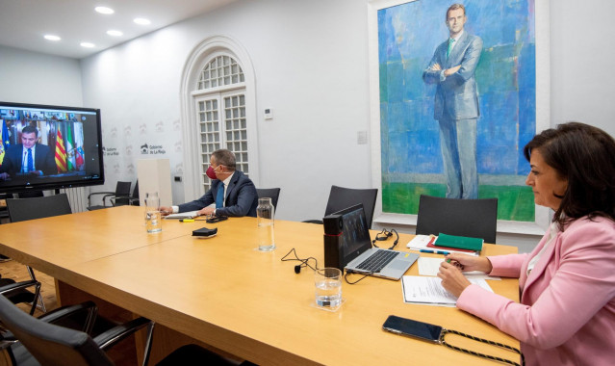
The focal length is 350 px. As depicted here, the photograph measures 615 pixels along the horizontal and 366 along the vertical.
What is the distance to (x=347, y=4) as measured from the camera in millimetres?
3771

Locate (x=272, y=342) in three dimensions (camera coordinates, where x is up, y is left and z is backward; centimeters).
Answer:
(-44, 10, -95)

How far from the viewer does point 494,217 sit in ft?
6.90

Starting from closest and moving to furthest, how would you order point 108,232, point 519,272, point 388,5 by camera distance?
point 519,272, point 108,232, point 388,5

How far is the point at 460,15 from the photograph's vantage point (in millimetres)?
3191

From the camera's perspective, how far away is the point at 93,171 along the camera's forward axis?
551 cm

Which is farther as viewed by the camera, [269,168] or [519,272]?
[269,168]

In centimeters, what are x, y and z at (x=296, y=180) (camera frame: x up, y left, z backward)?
(3, 14, -443)

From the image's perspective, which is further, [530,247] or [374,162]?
[374,162]

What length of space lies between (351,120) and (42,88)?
6.28 meters

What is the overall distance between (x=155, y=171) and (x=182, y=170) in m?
0.41

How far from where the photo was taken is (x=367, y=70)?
3725 millimetres

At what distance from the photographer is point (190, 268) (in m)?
1.59

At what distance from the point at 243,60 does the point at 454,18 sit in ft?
8.84

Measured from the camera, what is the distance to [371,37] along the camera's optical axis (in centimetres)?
362

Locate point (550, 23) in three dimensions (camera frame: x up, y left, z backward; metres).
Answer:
(1.32, -2.01, -2.87)

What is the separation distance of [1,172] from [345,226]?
5223mm

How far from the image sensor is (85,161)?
17.7 ft

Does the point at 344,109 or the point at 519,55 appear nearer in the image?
the point at 519,55

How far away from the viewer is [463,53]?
3.20 m

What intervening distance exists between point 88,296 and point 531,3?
4132mm

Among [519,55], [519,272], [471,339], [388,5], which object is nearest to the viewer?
[471,339]

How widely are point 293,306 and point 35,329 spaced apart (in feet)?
2.27
